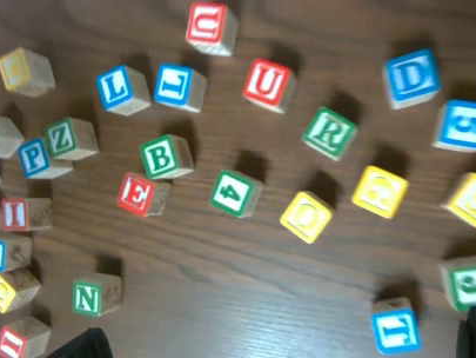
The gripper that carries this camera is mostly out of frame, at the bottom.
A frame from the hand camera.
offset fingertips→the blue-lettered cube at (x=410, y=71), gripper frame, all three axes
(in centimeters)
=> Right by 9.3 centimeters, then up by 4.9 centimeters, then forward by 20.9 centimeters.
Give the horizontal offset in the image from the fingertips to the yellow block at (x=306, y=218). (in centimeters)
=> Right by 2.2 centimeters.
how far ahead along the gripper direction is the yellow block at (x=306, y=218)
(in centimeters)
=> 18.8 centimeters.
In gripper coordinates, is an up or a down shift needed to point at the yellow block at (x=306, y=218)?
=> Down.
